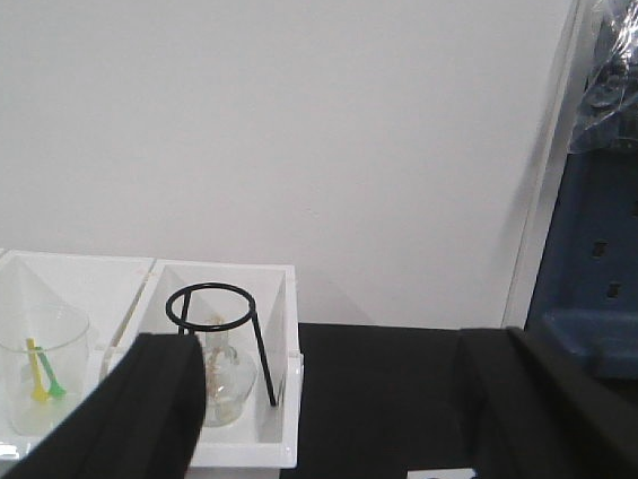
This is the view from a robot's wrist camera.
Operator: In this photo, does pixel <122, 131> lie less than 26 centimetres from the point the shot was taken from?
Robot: no
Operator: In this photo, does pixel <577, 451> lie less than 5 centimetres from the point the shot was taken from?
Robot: no
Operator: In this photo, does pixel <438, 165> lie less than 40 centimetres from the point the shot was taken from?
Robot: no
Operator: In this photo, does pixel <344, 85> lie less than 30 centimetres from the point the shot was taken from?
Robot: no
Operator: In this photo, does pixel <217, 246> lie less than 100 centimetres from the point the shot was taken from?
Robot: yes
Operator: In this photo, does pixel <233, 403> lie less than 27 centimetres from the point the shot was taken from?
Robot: no
